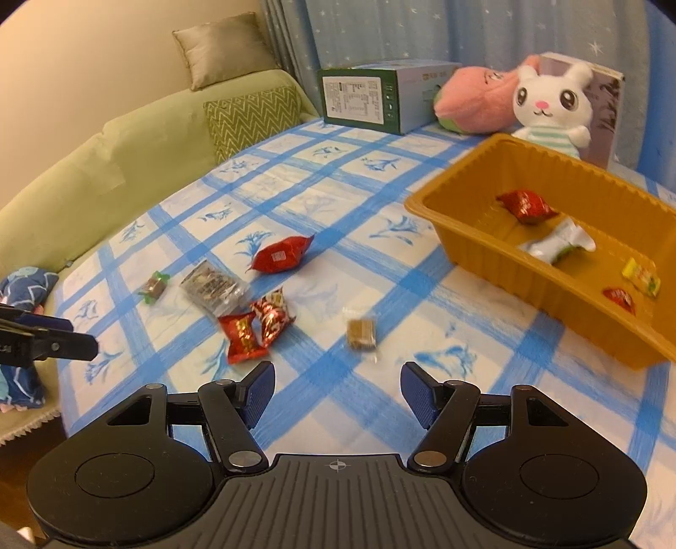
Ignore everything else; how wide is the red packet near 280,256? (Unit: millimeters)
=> 28 mm.
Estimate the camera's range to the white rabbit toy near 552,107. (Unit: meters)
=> 0.284 m.
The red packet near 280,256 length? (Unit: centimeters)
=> 6.0 cm.
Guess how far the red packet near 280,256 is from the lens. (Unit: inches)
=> 11.7 in.
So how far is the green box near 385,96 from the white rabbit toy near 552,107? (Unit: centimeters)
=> 29.6 cm.
